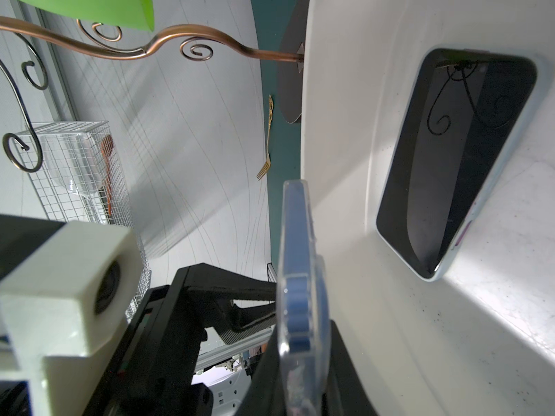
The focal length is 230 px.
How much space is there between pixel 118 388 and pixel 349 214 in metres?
0.183

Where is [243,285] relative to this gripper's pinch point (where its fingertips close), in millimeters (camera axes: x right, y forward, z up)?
(-32, 65, 0)

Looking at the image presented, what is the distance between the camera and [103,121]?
51.7 cm

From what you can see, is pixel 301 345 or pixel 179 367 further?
pixel 179 367

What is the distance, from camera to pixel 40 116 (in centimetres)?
50.0

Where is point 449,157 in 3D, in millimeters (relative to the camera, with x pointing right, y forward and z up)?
(117, 147, 32)

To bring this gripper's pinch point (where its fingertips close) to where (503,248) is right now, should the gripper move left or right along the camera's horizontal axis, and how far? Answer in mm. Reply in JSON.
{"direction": "right", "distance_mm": 125}

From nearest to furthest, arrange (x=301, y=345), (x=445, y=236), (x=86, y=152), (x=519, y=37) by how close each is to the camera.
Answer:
(x=301, y=345) < (x=519, y=37) < (x=445, y=236) < (x=86, y=152)

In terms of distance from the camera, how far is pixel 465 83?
0.129m

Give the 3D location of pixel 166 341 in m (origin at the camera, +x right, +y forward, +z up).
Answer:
(-0.054, 0.122, -0.061)

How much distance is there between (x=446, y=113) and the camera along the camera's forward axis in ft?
0.472

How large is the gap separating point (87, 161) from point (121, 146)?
158mm

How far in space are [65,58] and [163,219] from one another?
360 millimetres

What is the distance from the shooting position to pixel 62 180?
1.521 ft

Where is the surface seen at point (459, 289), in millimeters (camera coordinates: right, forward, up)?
(133, 159, -56)

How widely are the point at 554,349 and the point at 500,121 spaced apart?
0.118 metres

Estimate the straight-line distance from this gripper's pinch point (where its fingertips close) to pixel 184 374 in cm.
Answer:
7.9

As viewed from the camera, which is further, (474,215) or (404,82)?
(404,82)

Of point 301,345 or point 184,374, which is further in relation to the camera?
point 184,374

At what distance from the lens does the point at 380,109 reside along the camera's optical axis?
181 mm

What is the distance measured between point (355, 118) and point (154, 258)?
67.6cm

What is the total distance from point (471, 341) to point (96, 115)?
2.338ft

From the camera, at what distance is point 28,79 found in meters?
0.462

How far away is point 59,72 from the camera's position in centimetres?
49.5

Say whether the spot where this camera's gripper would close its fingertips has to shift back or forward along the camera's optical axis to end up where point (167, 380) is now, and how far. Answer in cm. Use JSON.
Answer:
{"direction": "forward", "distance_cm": 2.3}

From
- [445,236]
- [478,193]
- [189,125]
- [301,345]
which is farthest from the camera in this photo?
[189,125]

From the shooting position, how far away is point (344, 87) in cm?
16.6
